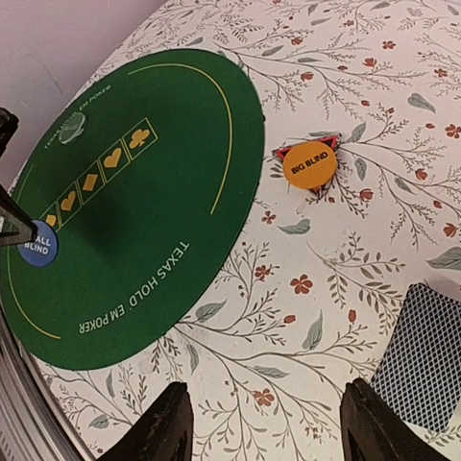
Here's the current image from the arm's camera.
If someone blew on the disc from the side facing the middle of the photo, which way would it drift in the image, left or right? Left
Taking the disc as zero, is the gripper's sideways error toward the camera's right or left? Right
